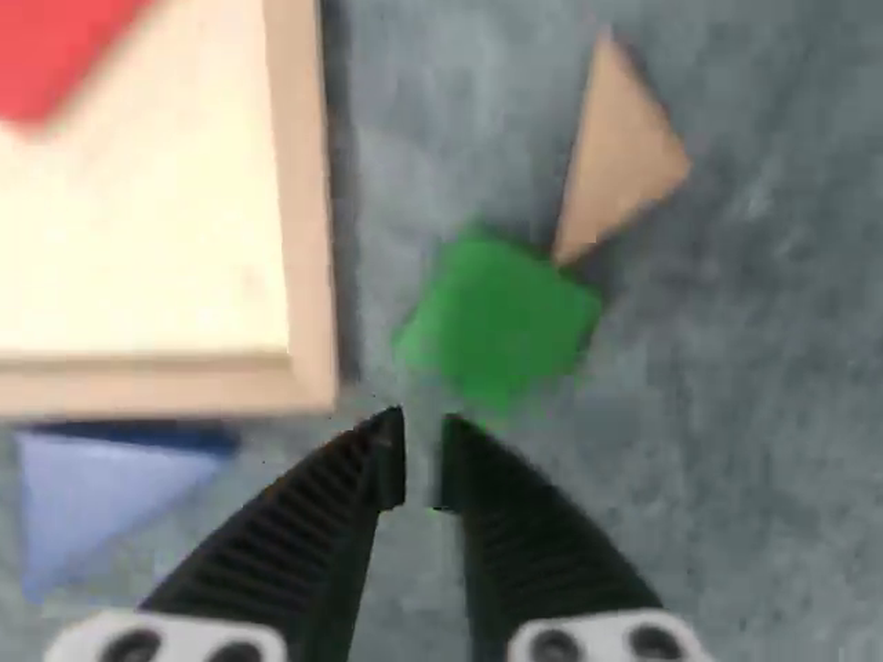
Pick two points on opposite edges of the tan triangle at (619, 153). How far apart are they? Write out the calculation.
True span ≈ 2.6 cm
Edges: (574, 144), (689, 168)
Apparent span = √((689 - 574)² + (168 - 144)²) = 117 px
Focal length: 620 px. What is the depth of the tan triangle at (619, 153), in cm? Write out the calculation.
Depth = focal length · true span / apparent span = 620 · 2.6 / 117 = 13.8 cm
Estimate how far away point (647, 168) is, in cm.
13.0
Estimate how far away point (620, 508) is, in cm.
15.9
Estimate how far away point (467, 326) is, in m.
0.138
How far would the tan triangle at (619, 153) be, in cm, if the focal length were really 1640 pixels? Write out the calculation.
Depth = focal length · true span / apparent span = 1640 · 2.6 / 117 = 36.4 cm
